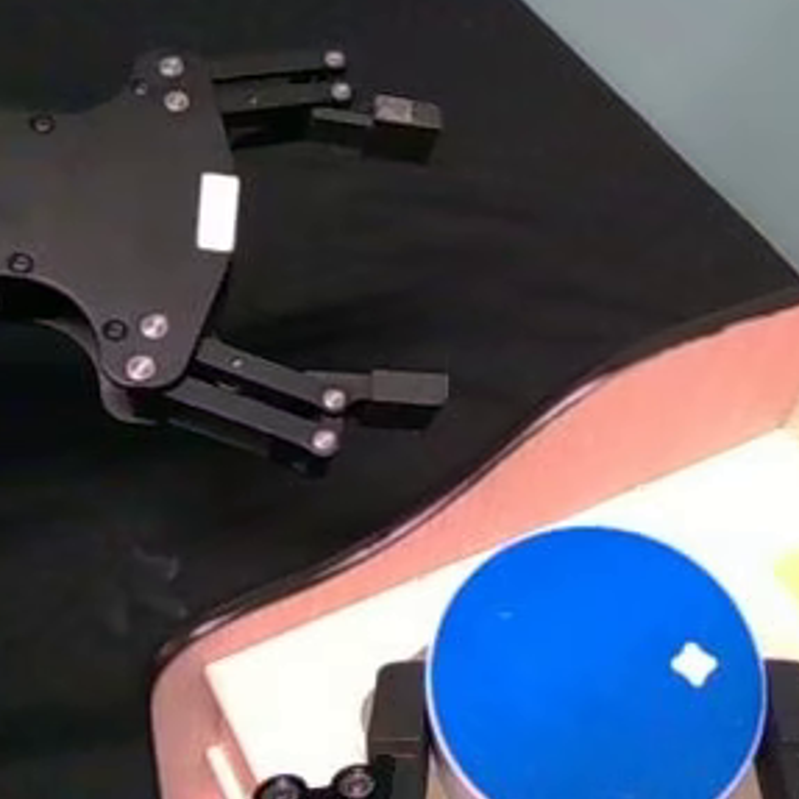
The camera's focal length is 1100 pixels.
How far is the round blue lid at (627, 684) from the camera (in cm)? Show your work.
True span ≈ 4.5 cm
Edge pixels: (430, 684), (764, 684)
Span in the image = 764 − 430 = 334 px
Depth = focal length × true span / span in the image = 1100 × 4.5 / 334 = 14.8 cm
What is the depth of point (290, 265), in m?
0.455
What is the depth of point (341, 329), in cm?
43.5
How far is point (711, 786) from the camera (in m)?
0.141
